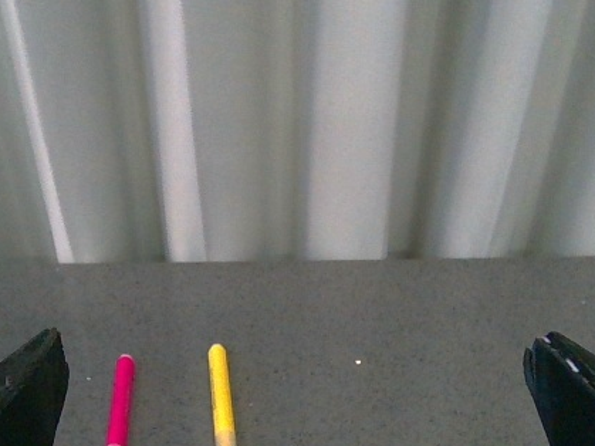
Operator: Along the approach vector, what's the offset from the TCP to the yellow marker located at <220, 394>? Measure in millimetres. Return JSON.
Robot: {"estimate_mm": 254}
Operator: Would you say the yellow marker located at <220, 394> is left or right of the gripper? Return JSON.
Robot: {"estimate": "left"}
